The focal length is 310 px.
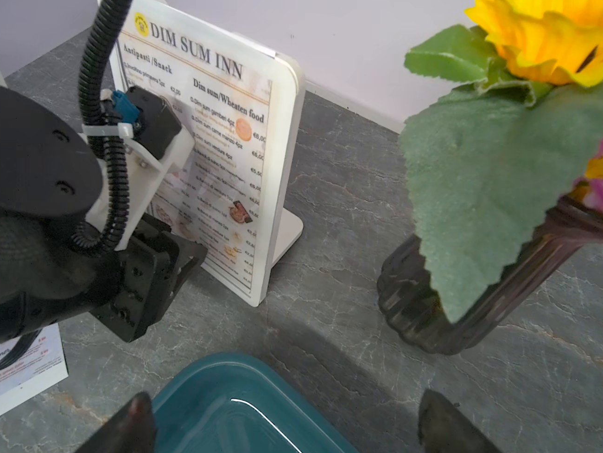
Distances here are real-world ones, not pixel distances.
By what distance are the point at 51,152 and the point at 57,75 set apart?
19.73 inches

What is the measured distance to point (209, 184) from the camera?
10.08 inches

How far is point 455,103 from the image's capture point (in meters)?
0.141

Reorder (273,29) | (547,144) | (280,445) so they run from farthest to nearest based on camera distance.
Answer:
(273,29), (280,445), (547,144)

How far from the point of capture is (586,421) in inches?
11.16

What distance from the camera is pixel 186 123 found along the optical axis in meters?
0.237

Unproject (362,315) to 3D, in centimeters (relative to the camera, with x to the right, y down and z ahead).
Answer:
(6.1, 8.5, 31.7)

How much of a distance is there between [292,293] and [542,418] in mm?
244

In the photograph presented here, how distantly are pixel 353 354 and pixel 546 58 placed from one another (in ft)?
0.817

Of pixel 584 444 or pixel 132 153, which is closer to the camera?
pixel 132 153

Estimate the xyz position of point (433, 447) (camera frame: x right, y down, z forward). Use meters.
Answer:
(0.035, 0.056, 0.084)

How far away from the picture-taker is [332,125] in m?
0.449

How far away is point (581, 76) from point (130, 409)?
0.175 metres

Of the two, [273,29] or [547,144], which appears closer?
[547,144]

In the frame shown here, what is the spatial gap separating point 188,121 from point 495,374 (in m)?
0.341

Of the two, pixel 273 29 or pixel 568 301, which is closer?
pixel 568 301

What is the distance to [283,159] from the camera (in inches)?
8.04

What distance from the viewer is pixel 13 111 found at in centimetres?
11.4

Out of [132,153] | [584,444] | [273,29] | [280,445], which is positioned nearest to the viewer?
[132,153]

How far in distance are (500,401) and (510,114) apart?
26.5 centimetres

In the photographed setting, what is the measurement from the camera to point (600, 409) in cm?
28.9

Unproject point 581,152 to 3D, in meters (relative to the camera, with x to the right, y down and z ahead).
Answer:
(0.083, -0.020, 0.097)

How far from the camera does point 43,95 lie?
45.3 centimetres
